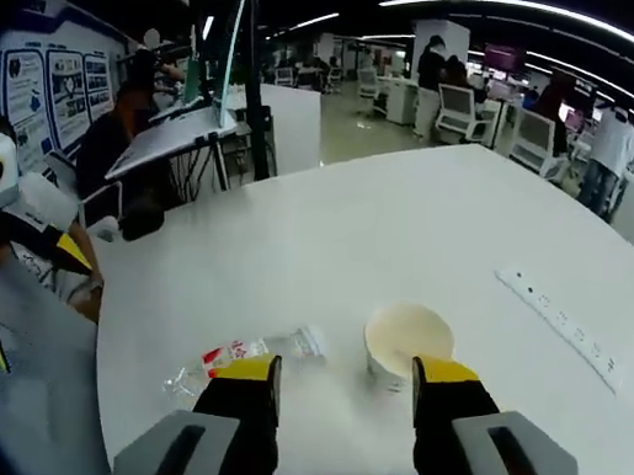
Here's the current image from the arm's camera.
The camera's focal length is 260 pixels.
Seen from the camera, the point at (377, 287) lies at a depth of 319mm.
The point at (175, 126) has a depth from the camera of 522mm.
Of the point at (191, 80) and the point at (513, 149), the camera is farther from the point at (513, 149).
The distance from the camera to the point at (500, 123) is 2492mm.
In this photo, of the point at (438, 181) and the point at (344, 459), the one closer to the camera is the point at (344, 459).
